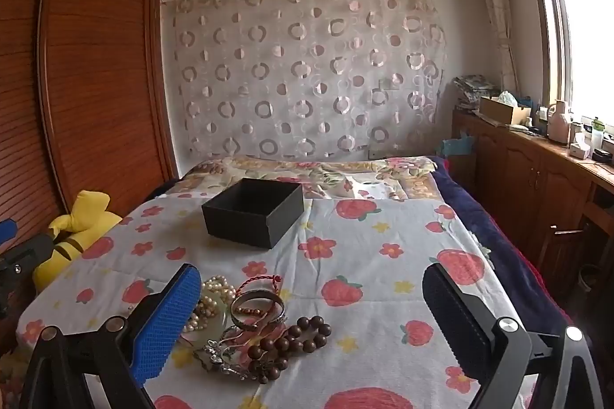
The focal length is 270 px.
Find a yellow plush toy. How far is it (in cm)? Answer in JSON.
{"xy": [87, 221], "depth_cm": 60.3}
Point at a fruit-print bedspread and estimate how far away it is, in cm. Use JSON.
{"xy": [380, 396], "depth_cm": 18.0}
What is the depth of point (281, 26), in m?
1.866
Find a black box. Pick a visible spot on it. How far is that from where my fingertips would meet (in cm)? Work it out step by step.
Where the fingertips would meet: pixel (314, 266), depth: about 12.9 cm
Black box: pixel (245, 221), depth: about 38.8 cm
Forward = object depth - fingertip depth = 38.8 - 12.9 = 25.9 cm
Right of the fingertips: about -9.8 cm
Down from the fingertips: about 0.6 cm
Total distance = sqrt(forward^2 + right^2 + down^2) = sqrt(25.9^2 + (-9.8)^2 + 0.6^2) = 27.7 cm
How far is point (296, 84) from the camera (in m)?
2.059
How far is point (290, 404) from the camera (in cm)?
17.9
